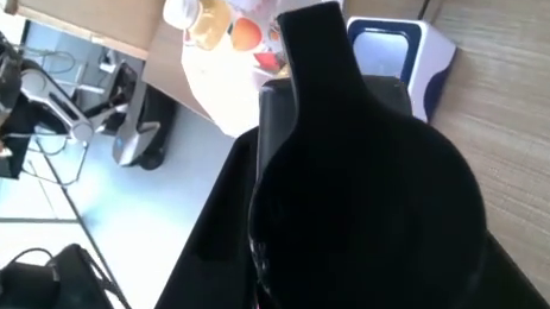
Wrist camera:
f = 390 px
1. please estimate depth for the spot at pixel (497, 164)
293mm or so.
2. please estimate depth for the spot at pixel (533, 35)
293mm or so.
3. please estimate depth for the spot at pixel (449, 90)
332mm or so.
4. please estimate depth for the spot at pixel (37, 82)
1698mm or so.
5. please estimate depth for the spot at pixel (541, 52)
287mm or so.
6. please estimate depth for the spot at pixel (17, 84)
1528mm or so.
